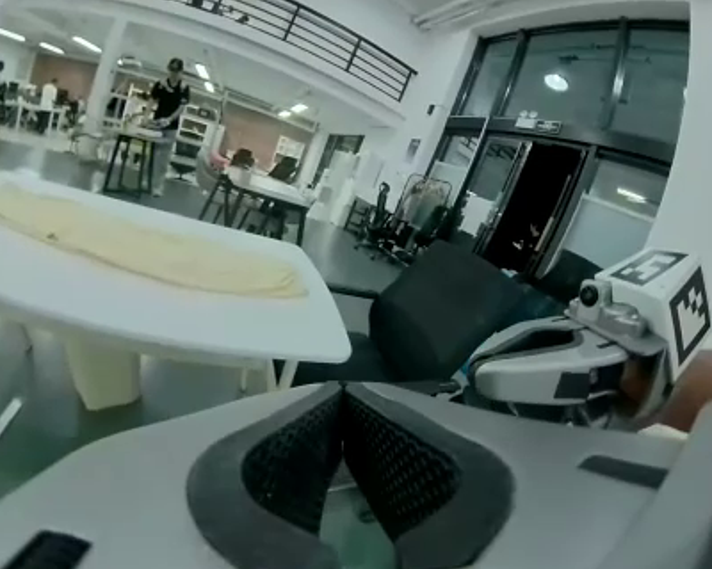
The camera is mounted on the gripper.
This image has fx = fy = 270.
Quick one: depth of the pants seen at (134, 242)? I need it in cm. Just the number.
52.6
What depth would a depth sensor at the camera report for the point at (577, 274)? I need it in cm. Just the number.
81.7
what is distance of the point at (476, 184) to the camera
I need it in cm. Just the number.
370.3
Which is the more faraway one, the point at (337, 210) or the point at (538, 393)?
point at (337, 210)
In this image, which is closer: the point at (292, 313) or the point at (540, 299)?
point at (292, 313)
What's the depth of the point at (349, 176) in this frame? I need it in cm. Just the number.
549.9
